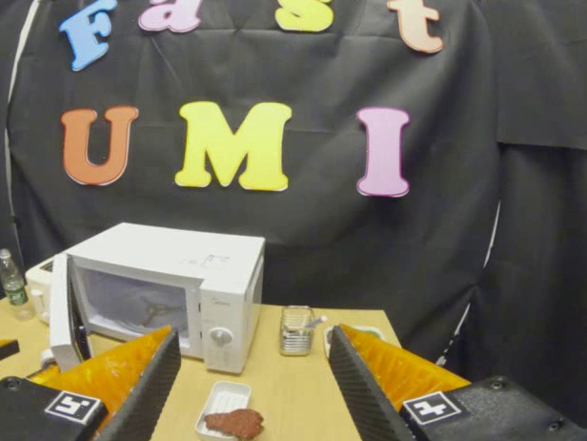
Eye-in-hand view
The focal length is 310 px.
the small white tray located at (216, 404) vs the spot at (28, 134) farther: The spot at (28, 134).
